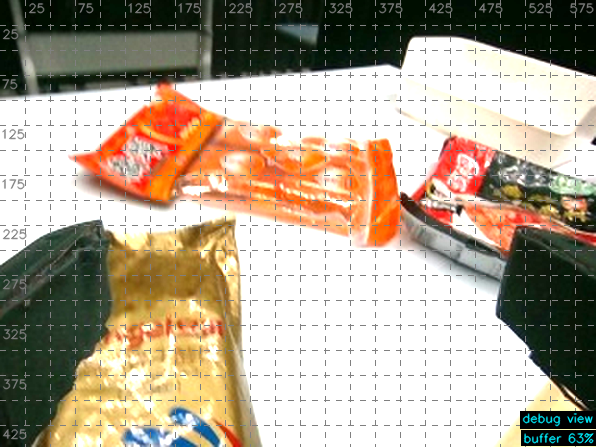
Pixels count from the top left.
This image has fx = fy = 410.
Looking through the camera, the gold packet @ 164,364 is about 18 centimetres away.
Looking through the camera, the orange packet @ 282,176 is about 33 centimetres away.
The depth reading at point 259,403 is 19 centimetres.
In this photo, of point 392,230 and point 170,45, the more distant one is point 170,45.
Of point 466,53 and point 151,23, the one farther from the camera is point 151,23.
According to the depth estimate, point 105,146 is 34 centimetres from the camera.
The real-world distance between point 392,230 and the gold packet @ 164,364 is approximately 19 centimetres.
